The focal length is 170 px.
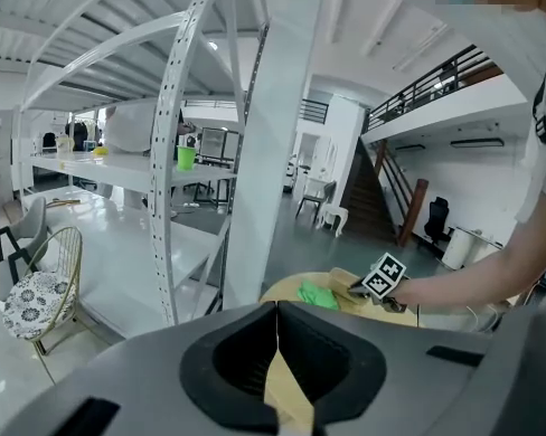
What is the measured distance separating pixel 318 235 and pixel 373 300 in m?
2.250

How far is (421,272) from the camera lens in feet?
6.439

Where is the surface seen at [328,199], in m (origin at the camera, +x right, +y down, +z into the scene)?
(1.040, -0.349, 3.072)

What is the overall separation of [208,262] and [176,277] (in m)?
0.223

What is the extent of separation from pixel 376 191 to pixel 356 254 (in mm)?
1930

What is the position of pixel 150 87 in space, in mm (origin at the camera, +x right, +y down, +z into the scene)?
(-703, -755, 697)

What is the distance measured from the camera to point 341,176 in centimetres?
266.3

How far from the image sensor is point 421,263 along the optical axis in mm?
2259

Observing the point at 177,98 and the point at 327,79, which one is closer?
the point at 177,98

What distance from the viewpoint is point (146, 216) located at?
3.291 ft

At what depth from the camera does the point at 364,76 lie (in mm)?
4323

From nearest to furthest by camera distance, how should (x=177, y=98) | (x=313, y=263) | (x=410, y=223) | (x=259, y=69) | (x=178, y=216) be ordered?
(x=177, y=98) < (x=259, y=69) < (x=313, y=263) < (x=178, y=216) < (x=410, y=223)

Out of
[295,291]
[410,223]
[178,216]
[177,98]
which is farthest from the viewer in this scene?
[410,223]

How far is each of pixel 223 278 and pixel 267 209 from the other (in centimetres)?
65.4

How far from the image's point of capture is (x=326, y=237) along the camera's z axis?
2.577m

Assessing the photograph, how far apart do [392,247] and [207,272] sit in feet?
10.432

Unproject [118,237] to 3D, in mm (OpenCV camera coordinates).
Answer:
(-815, 101, 698)

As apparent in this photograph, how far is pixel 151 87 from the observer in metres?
0.699

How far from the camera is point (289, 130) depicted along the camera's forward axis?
0.698 meters

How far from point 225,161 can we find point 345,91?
5458mm

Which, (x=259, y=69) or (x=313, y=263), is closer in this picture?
(x=259, y=69)

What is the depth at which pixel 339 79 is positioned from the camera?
480.3 cm
